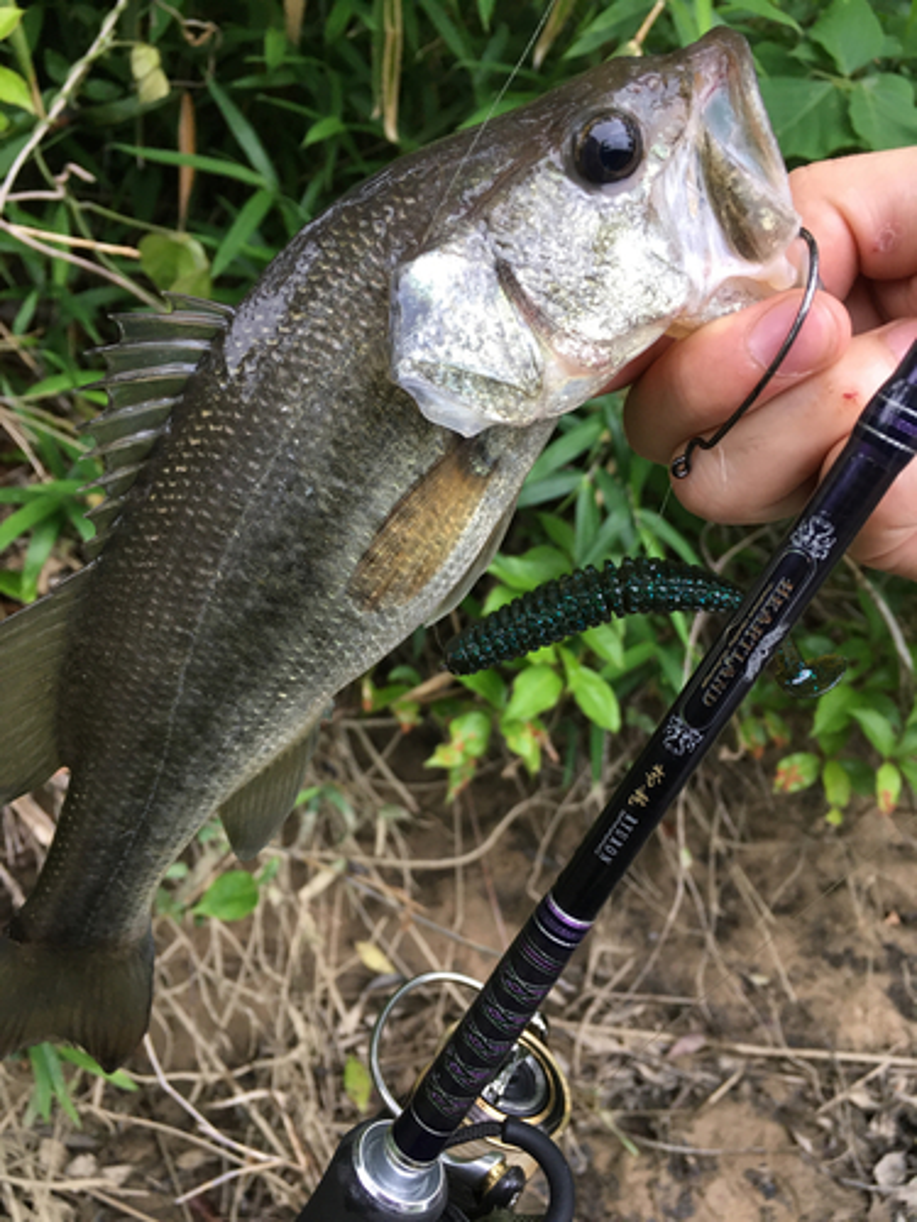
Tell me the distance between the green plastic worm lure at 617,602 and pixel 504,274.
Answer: 5.9 centimeters
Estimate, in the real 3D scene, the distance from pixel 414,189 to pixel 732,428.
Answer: 7.2 centimeters
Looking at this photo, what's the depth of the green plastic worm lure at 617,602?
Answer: 23.4 centimeters
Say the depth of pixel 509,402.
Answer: 22.5 centimeters
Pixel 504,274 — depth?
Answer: 22.5 centimeters
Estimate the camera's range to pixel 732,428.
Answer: 24.8 centimeters
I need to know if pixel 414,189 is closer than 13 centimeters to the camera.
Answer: no
